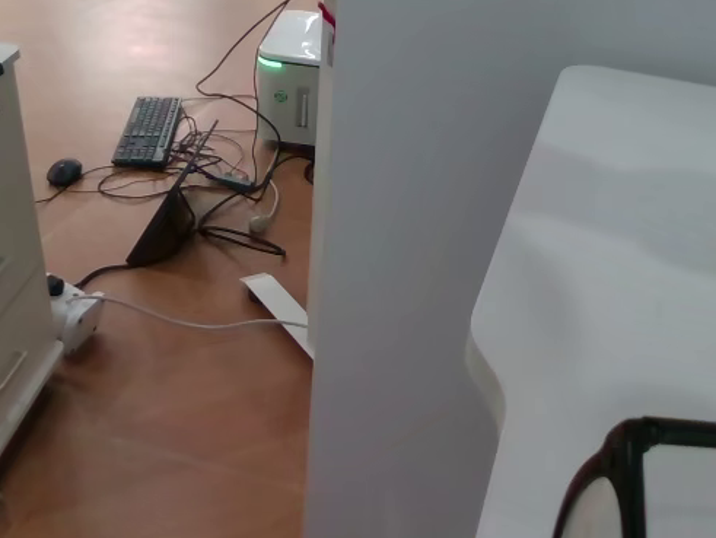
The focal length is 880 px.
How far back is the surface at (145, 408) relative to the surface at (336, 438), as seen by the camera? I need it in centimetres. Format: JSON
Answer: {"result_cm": 55.4}
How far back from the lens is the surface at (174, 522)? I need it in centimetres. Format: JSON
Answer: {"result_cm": 134.4}
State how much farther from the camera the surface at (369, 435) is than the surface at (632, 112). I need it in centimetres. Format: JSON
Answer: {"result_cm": 38.5}
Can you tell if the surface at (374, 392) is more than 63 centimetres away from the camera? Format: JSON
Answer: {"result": true}
